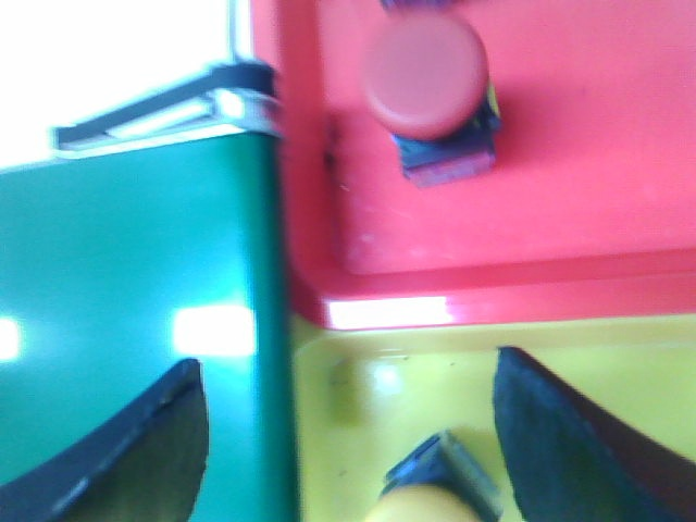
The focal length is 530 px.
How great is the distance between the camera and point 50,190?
205mm

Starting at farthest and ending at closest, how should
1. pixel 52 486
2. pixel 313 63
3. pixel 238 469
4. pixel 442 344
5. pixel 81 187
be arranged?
1. pixel 313 63
2. pixel 442 344
3. pixel 81 187
4. pixel 238 469
5. pixel 52 486

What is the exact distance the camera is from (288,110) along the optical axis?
0.23 m

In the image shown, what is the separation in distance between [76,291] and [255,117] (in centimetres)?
9.1

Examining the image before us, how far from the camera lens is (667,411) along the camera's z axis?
0.21 metres

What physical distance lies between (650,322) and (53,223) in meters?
0.22

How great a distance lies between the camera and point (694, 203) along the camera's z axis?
0.688 ft

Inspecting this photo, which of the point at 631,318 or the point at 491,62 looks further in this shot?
the point at 491,62

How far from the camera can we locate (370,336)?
21.0 centimetres

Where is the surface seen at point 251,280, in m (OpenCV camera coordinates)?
(-0.031, 0.011, 0.181)

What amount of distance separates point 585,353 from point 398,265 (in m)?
0.08

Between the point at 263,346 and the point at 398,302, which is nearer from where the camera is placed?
the point at 263,346

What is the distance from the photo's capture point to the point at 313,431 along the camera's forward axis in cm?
23.3

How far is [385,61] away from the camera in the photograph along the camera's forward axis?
0.543 ft

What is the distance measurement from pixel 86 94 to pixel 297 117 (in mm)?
140

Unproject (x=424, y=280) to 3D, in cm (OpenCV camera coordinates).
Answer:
(3.3, 1.3, 21.8)

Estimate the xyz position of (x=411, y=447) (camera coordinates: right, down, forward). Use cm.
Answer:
(2.8, 8.4, 22.9)

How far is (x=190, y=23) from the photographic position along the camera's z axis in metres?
0.28

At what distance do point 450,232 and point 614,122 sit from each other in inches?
3.11

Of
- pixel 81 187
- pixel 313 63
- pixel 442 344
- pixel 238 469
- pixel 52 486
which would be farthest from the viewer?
pixel 313 63

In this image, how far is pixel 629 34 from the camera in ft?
0.73

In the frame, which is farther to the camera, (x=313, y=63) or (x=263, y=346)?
(x=313, y=63)

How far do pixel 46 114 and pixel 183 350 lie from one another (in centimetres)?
19.5
